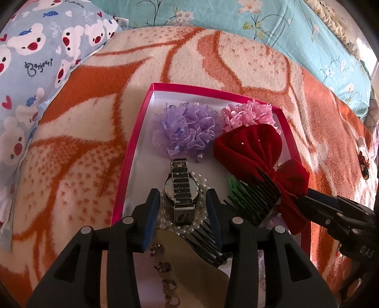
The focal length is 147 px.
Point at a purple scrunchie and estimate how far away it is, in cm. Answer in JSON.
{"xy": [187, 133], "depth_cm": 14.2}
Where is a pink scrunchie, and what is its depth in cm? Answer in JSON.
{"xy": [246, 114], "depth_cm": 15.8}
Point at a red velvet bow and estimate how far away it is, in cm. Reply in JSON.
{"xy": [251, 147], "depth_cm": 13.6}
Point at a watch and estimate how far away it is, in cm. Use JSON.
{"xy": [181, 187], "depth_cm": 12.2}
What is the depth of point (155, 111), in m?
0.182
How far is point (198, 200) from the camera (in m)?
0.130
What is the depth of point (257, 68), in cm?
26.4
